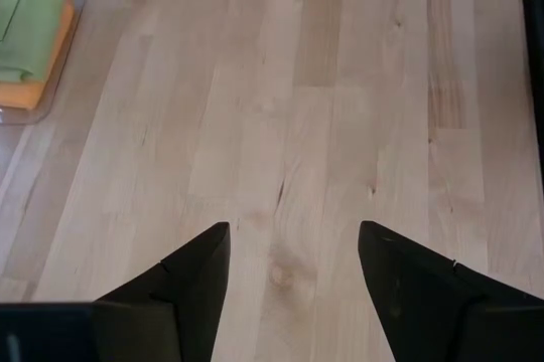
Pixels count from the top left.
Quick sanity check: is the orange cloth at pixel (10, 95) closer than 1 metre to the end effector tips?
yes
